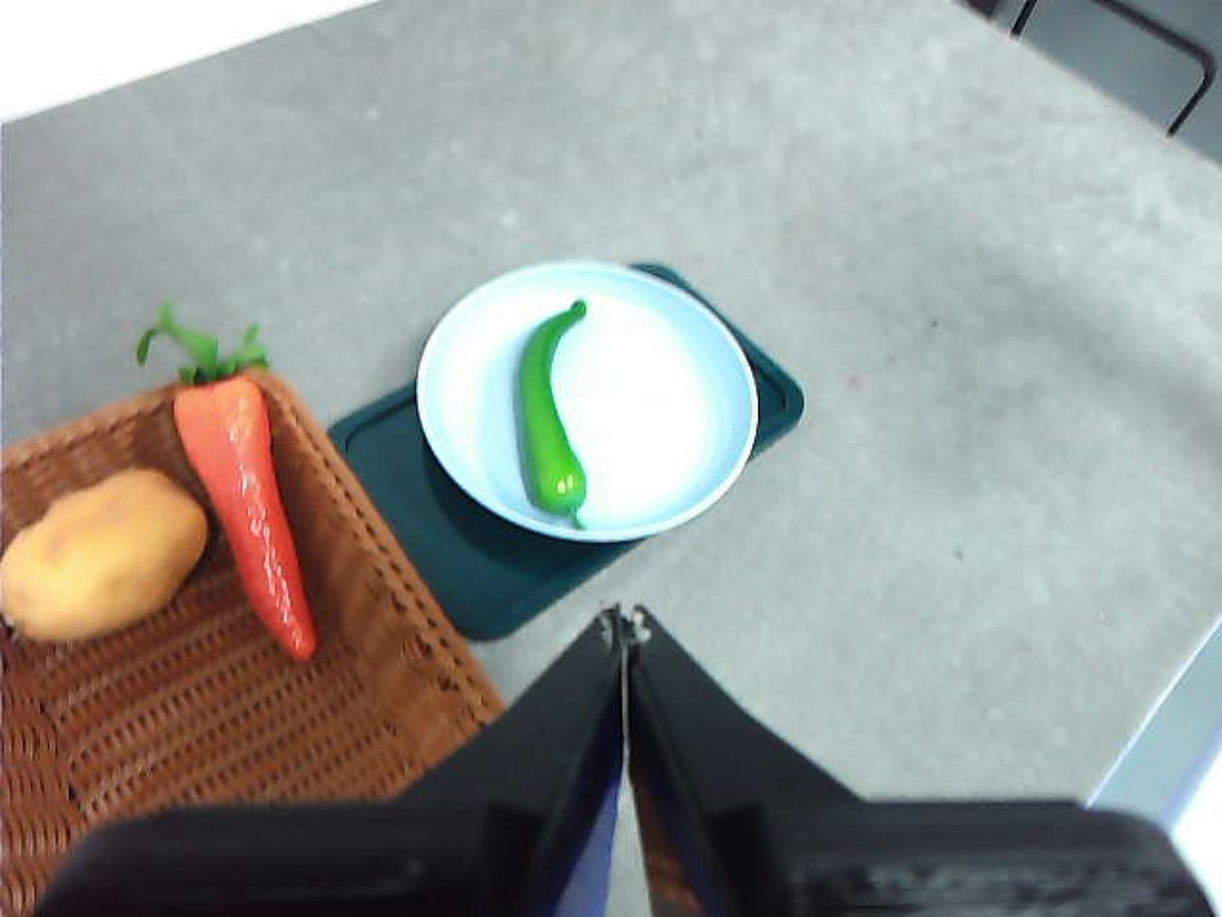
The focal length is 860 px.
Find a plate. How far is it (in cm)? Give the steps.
Position in the image: (652, 377)
Edge pixels: (419, 402), (757, 402)
Span in pixels = 757 - 419 = 338 px
Physical span ≈ 20.2 cm
Depth = focal length × physical span / span in pixels = 860 × 20.2 / 338 = 51.4 cm
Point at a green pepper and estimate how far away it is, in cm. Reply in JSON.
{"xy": [554, 472], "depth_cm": 47.7}
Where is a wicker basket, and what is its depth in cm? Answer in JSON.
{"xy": [184, 707], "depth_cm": 40.1}
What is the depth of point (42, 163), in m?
0.599
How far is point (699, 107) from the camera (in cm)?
73.2
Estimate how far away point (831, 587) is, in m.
0.494
